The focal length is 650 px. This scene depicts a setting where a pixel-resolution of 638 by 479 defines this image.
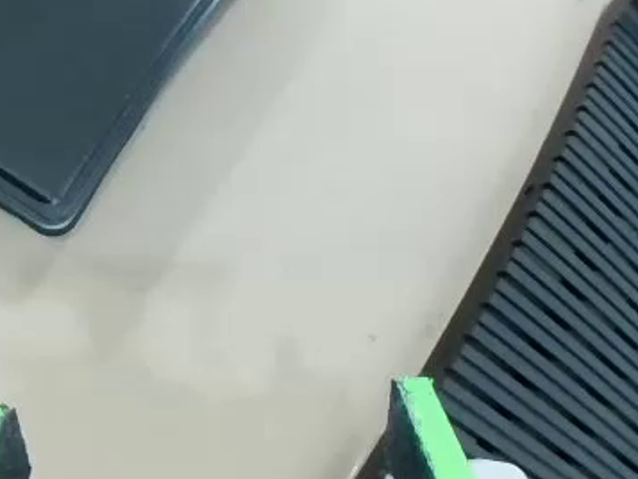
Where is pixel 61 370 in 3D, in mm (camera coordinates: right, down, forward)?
(-96, 50, 227)

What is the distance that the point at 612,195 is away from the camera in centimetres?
29.1

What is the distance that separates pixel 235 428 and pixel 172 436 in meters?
0.025

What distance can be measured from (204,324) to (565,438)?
0.167 meters

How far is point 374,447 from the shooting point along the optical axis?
260 mm

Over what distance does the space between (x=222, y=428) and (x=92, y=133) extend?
12.6 cm

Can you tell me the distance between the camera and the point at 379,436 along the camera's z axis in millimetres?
262

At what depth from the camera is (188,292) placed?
24.6 cm

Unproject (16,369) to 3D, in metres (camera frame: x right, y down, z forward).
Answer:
(-0.113, 0.049, 0.221)

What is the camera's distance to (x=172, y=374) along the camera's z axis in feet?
0.786

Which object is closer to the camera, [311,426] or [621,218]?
[311,426]

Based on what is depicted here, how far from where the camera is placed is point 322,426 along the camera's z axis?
0.255 metres

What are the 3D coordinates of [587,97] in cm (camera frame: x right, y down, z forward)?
(13.3, -6.8, 29.5)

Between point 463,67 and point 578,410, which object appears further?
point 463,67

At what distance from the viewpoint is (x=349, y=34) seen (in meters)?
0.282

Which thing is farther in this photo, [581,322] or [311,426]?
[581,322]

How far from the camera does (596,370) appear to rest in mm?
275

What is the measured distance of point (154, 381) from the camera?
0.237 m

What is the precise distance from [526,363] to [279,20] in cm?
18.2

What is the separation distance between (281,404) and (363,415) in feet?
0.117

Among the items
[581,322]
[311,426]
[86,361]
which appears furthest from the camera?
[581,322]

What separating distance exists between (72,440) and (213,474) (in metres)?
0.056

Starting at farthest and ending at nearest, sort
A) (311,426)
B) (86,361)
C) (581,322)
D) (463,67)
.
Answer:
(463,67) → (581,322) → (311,426) → (86,361)
